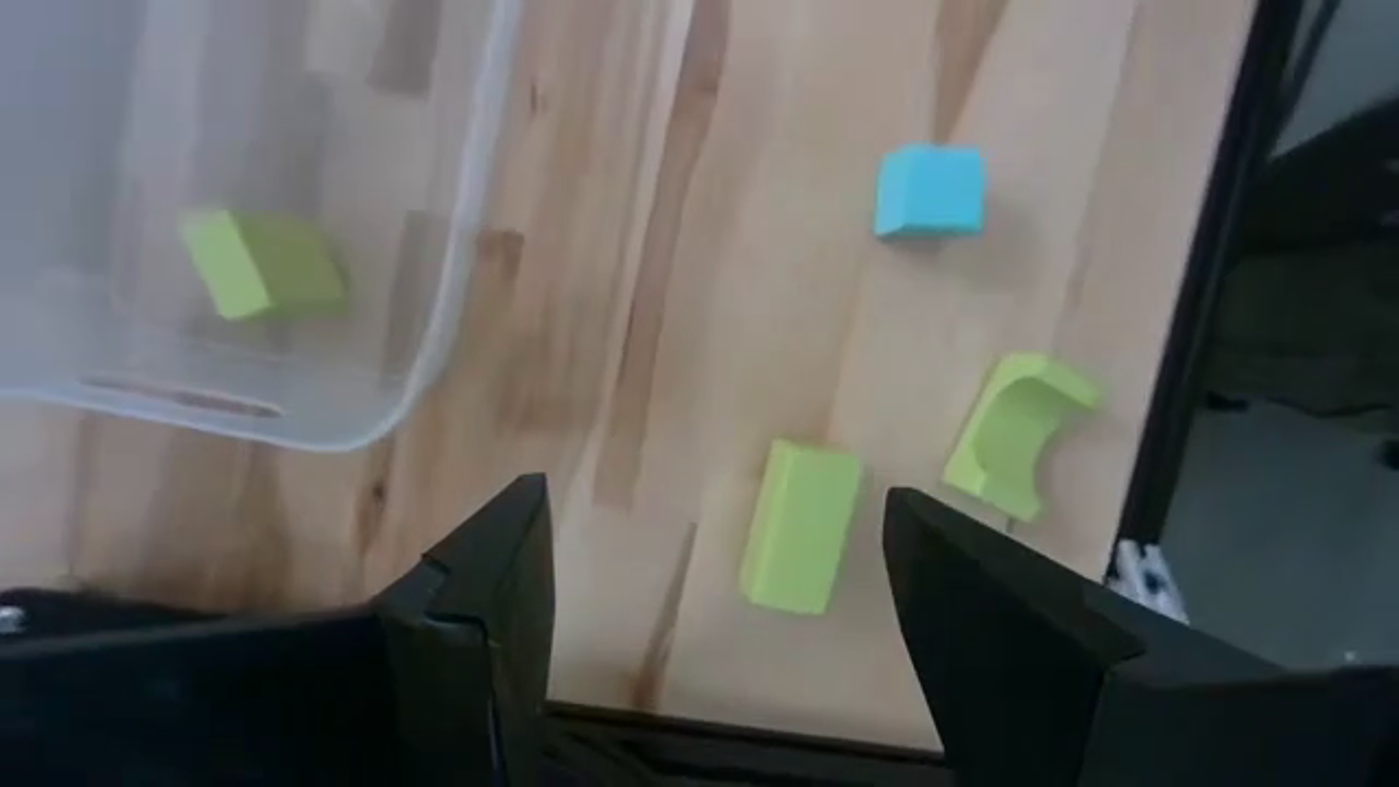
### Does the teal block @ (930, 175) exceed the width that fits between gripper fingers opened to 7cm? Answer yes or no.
No

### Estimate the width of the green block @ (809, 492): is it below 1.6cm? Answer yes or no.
No

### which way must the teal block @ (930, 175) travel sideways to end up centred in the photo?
Left

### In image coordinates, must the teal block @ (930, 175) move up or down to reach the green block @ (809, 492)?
Down

